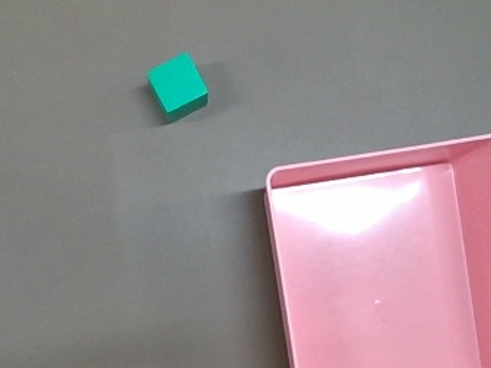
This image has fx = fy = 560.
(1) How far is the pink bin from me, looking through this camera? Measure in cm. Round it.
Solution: 65
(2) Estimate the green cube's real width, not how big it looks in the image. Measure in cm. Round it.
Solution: 5
